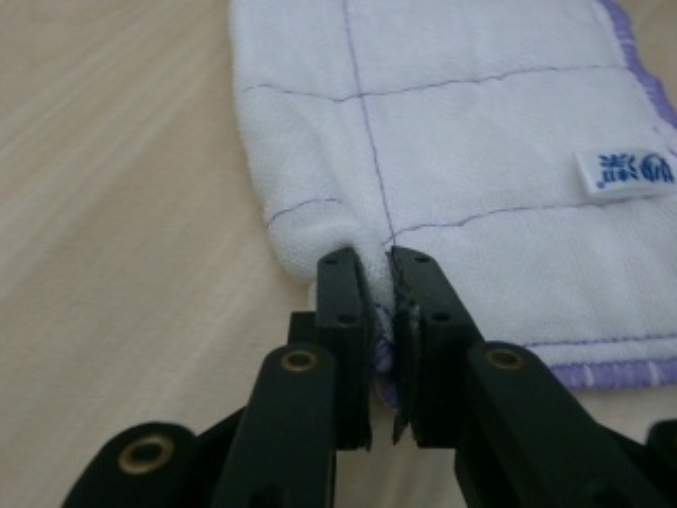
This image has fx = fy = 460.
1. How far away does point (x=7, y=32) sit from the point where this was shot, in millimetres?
In this image, the depth of point (x=7, y=32) is roughly 154 millimetres.
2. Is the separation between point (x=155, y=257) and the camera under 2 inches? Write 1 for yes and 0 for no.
0
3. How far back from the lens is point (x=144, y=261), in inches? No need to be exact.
The camera is separated from point (x=144, y=261) by 5 inches.
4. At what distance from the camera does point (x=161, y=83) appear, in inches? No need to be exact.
Point (x=161, y=83) appears at a camera distance of 6 inches.
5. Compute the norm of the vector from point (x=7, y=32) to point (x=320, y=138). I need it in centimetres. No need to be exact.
Point (x=7, y=32) and point (x=320, y=138) are 12 centimetres apart.
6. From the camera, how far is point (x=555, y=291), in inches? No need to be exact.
The estimated depth of point (x=555, y=291) from the camera is 4 inches.
